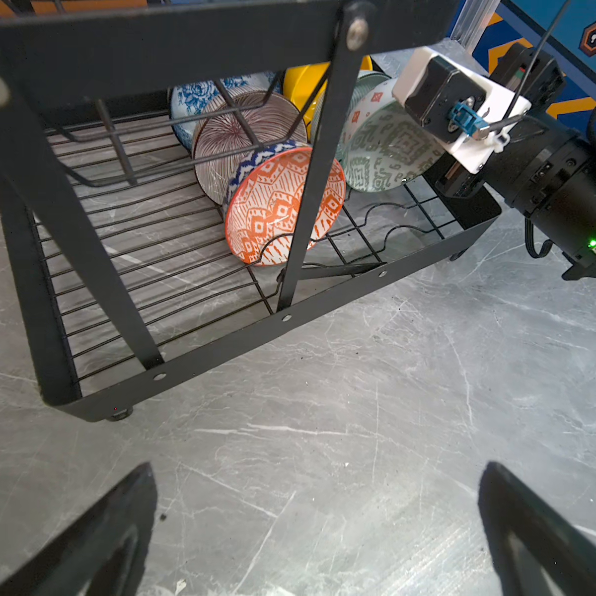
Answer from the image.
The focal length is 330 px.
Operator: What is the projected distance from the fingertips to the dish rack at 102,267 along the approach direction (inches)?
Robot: The remaining forward travel before the fingers are even with the dish rack at 102,267 is 2.2 inches.
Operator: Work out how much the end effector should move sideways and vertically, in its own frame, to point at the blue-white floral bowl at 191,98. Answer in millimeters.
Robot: Aligning the claw with the blue-white floral bowl at 191,98 in the gripper's own frame takes 129 millimeters left and 100 millimeters up.
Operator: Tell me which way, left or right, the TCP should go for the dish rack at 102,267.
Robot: Relative to the gripper, the dish rack at 102,267 is on the left.
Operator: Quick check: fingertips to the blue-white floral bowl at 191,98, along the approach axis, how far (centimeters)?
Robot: The fingertips would draw even with the blue-white floral bowl at 191,98 after a forward move of 33.7 centimeters.
